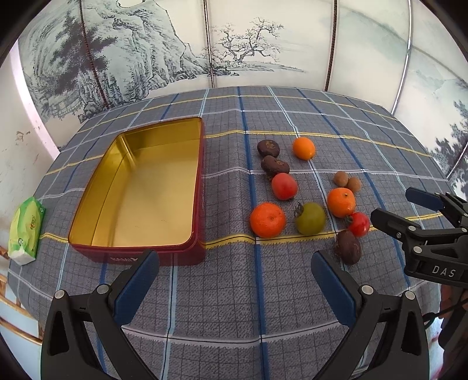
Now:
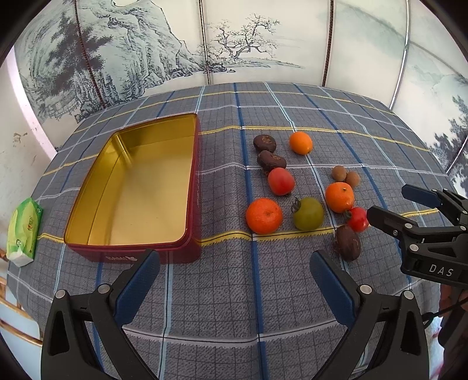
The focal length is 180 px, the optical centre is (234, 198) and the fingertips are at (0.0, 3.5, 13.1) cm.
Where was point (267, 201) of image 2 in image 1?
[271, 206]
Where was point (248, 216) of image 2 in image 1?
[252, 220]
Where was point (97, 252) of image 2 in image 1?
[102, 252]
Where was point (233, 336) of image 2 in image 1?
[237, 337]
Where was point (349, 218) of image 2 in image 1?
[350, 223]
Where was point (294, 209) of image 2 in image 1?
[297, 213]
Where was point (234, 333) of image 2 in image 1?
[237, 333]
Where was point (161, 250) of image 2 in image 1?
[166, 252]
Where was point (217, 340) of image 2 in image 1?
[221, 340]
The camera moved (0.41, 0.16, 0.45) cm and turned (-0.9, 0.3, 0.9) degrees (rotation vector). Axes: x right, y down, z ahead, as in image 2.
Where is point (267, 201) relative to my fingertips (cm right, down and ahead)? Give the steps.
In image 1: (271, 206)
Lens distortion: small
Corrected for the turn = (271, 206) rotated by (0.9, -0.3, -0.9) degrees = (270, 203)
Parallax in x = 270 - 267 = 3 px, too small to triangulate
Depth ~ 18.8 cm
Right of the camera = (x - centre x) * depth / focal length = (267 - 234) * 18.8 / 180 = 3.4 cm
Down from the camera = (y - centre y) * depth / focal length = (201 - 198) * 18.8 / 180 = 0.3 cm
Offset = (right, down, depth) - fingertips = (3.4, 0.3, 18.8) - (0.0, 3.5, 13.1) = (3.4, -3.2, 5.7) cm
Between the fingers? no
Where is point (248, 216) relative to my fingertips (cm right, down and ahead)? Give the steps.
In image 1: (252, 220)
Lens distortion: small
Corrected for the turn = (252, 220) rotated by (0.9, -0.3, -0.9) degrees = (251, 217)
Parallax in x = 251 - 248 = 3 px, too small to triangulate
Depth ~ 18.6 cm
Right of the camera = (x - centre x) * depth / focal length = (248 - 234) * 18.6 / 180 = 1.4 cm
Down from the camera = (y - centre y) * depth / focal length = (216 - 198) * 18.6 / 180 = 1.9 cm
Offset = (right, down, depth) - fingertips = (1.4, 1.9, 18.6) - (0.0, 3.5, 13.1) = (1.4, -1.6, 5.5) cm
Between the fingers? no
